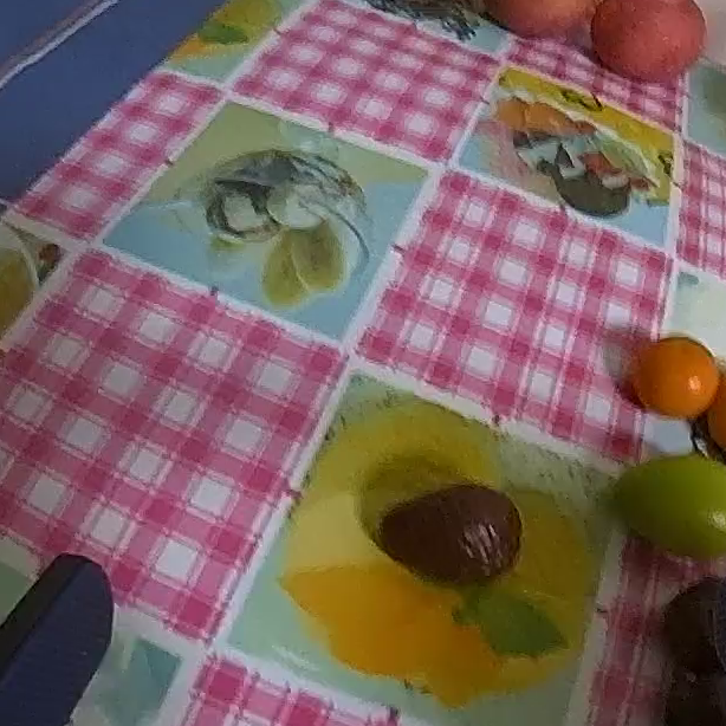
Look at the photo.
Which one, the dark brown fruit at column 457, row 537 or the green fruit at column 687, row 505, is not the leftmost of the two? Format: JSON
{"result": "the green fruit"}
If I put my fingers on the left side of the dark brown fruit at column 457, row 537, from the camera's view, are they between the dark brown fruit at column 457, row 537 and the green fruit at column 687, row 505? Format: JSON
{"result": "no"}
